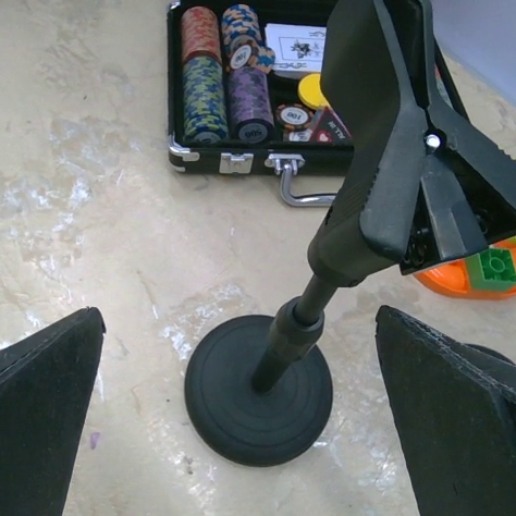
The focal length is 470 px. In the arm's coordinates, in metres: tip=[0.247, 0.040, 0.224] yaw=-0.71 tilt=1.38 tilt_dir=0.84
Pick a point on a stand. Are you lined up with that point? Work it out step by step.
Stand: at (258, 413)
Going straight down, the gripper lands at: (199, 463)
Gap right in the image ≈ 0.038 m
Gap up in the image ≈ 0.031 m
Image right, in the arm's axes = (cos(yaw), sin(yaw)) = (cos(-0.71), sin(-0.71)) = (0.758, -0.652)
Image up, in the arm's axes = (-sin(yaw), cos(yaw)) = (0.652, 0.758)
Move = gap right · image right + gap up · image up = 0.038 · (0.758, -0.652) + 0.031 · (0.652, 0.758) = (0.049, -0.001) m
New position = tip + move = (0.247, 0.040) + (0.049, -0.001) = (0.296, 0.039) m
Distance to move = √(0.049² + (-0.001)²) = 0.049 m
Lined up (within 0.02 m)? 0.049 ≥ 0.02, so no
